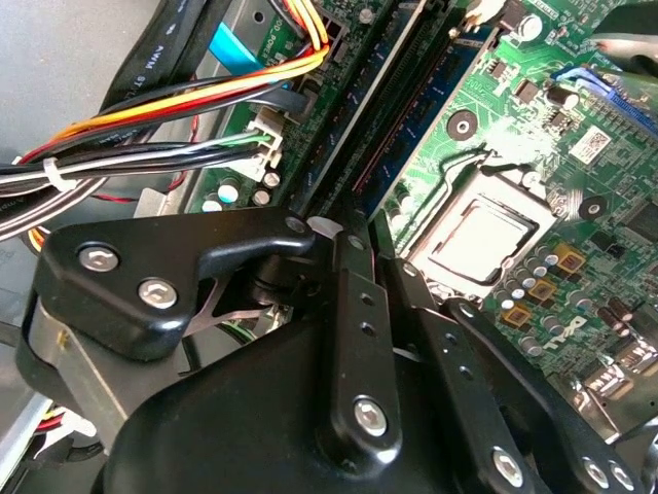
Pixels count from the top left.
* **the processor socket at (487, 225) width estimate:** 5.5 centimeters
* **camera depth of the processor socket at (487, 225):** 17.6 centimeters
